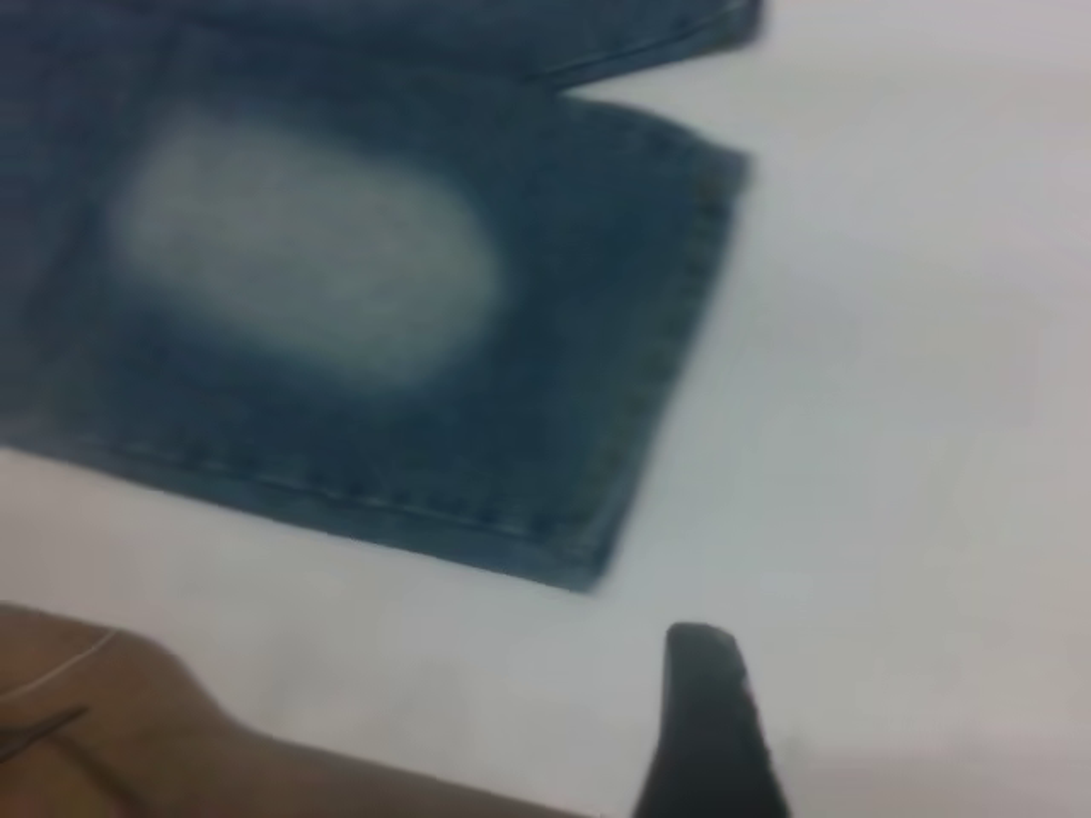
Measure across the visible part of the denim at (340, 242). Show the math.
Real span ≈ 20.9 cm
Edges: (276, 518), (383, 60)
Apparent span = sqrt((383 - 276)^2 + (518 - 60)^2) = 470 px
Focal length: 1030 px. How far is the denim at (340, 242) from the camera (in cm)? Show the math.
Distance from the camera = focal length * real span / apparent span = 1030 * 20.9 / 470 = 45.8 cm
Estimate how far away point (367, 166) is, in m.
0.453
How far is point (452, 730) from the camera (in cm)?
38.0
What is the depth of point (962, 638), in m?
0.364
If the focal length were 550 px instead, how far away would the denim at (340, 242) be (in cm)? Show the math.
Distance from the camera = focal length * real span / apparent span = 550 * 20.9 / 470 = 24.5 cm
